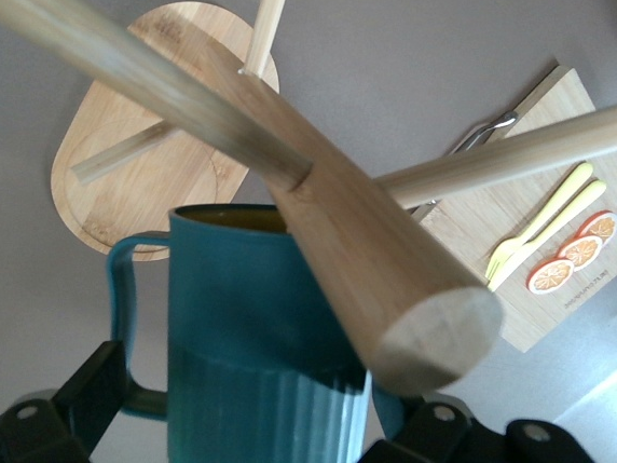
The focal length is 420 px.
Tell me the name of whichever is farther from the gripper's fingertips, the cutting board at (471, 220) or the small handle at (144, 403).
The cutting board

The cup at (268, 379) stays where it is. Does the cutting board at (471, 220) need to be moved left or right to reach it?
Left

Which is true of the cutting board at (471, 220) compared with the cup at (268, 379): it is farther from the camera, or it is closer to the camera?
Farther

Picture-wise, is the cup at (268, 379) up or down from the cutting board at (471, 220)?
Down

